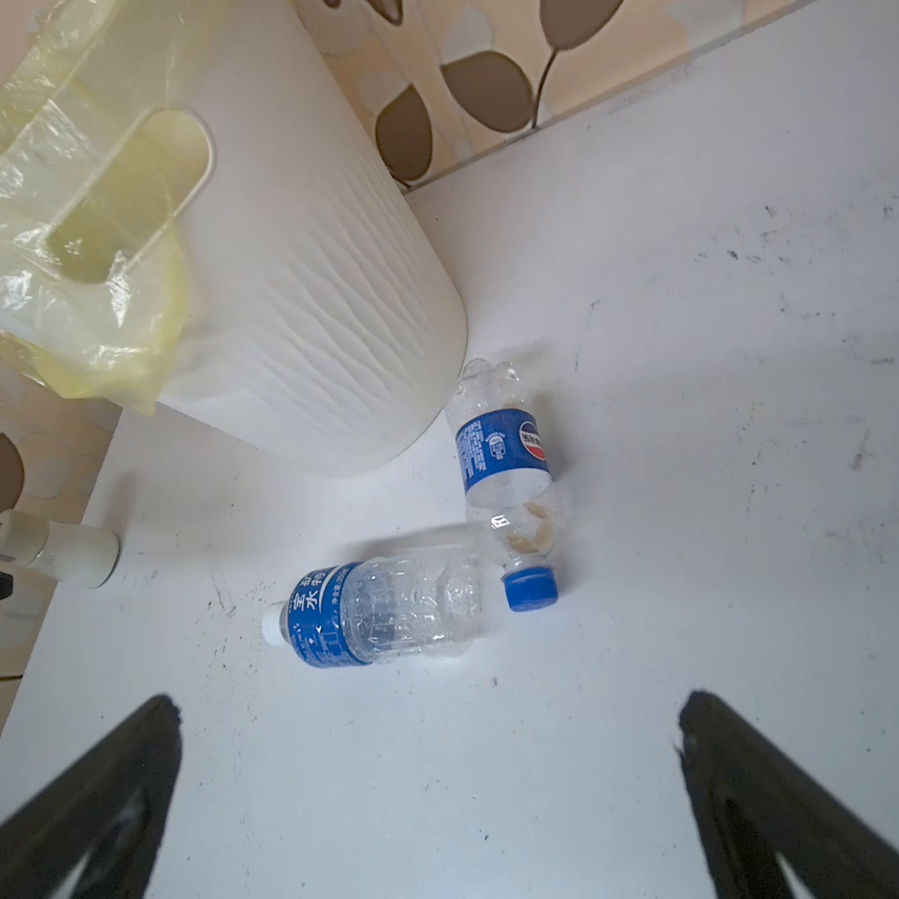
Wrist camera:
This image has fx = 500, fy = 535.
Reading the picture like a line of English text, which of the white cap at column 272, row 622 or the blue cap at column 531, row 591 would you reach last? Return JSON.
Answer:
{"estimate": "the blue cap"}
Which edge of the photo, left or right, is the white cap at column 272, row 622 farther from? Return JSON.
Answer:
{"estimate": "right"}
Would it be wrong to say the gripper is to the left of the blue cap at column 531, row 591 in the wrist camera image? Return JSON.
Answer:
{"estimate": "no"}
